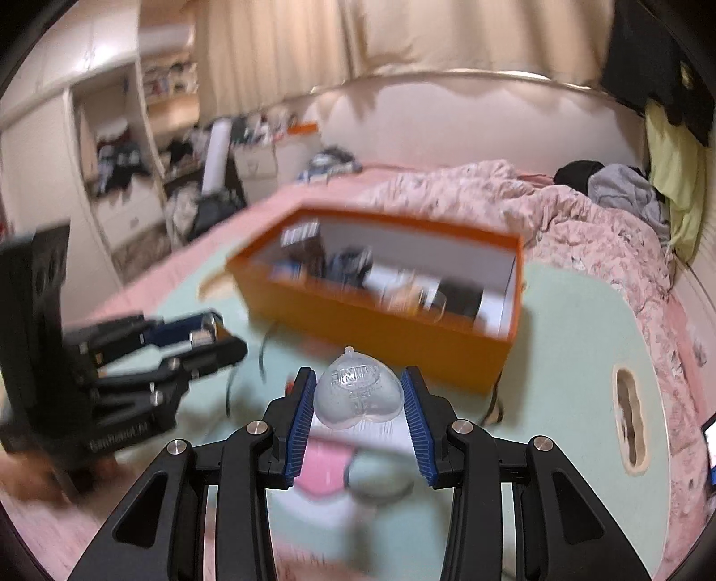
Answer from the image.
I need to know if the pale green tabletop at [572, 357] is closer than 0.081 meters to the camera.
no
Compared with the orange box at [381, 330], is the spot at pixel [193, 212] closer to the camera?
no
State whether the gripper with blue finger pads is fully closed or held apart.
Its fingers are held apart, with a clear plastic object between them.
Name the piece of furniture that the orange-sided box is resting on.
The pale green table
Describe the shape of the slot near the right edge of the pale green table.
It is a long, narrow oval with rounded ends.
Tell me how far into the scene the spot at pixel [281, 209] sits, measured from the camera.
1.121 meters
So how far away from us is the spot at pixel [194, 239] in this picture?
1.557 meters
